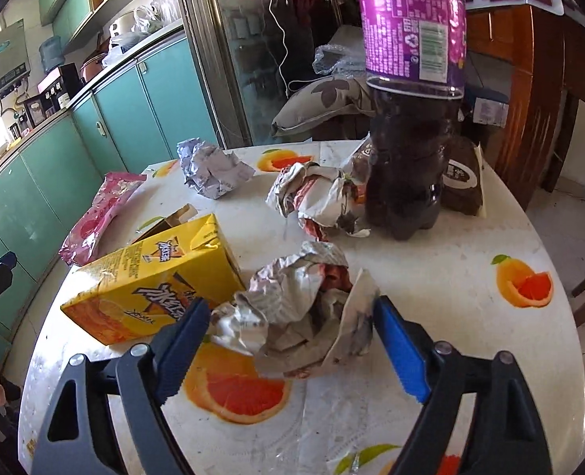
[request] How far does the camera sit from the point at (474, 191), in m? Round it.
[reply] Approx. 0.17 m
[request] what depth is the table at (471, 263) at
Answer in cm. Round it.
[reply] Approx. 15 cm
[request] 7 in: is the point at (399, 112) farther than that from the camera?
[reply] No
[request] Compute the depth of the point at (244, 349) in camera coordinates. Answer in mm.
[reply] Approx. 106 mm
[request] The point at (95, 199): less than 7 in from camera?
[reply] No
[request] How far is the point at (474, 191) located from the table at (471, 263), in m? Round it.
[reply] Approx. 0.07 m
